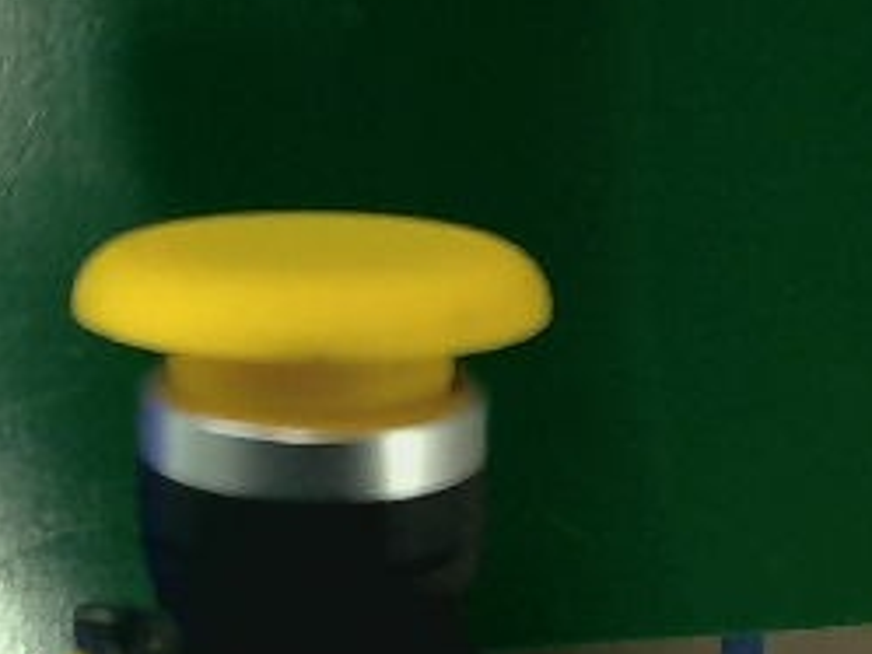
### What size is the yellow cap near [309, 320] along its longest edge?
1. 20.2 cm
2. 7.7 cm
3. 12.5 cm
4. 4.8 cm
4

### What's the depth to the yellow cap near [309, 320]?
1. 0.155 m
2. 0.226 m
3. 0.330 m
1

